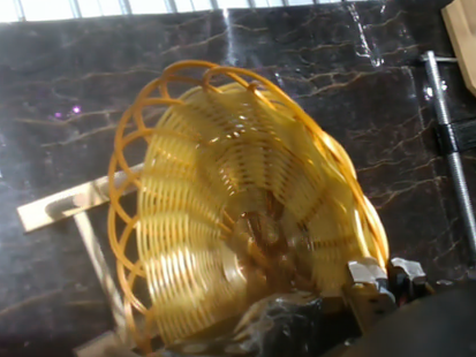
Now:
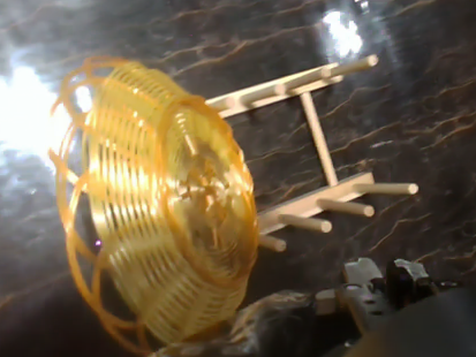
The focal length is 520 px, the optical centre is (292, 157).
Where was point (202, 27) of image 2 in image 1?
[112, 90]
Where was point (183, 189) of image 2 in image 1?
moved
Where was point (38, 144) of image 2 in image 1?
out of view
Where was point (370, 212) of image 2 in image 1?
hidden
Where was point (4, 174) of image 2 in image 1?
out of view
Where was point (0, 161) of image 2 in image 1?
out of view
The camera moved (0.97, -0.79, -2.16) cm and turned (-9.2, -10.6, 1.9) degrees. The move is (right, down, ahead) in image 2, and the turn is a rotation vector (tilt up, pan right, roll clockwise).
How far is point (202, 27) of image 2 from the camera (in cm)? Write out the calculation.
In image 1: (112, 90)
Lens distortion: small
Corrected for the turn = (112, 90) rotated by (9.2, 10.6, -1.9) degrees = (207, 12)
Disparity in y = 12 − 27 = -15 px
Pixels from centre = 12 − 157 = -145 px
Depth = (focal length × move down − pixels from centre × move ahead) / disparity = (520 × (-0.79) − (-145) × (-2.16)) / (-15) = (-410.8 − 313.2) / (-15) = -724 / (-15) = 48.3 cm
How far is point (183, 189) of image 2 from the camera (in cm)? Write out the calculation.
In image 1: it moved, so can't triangulate
Depth ≈ 32.7 cm
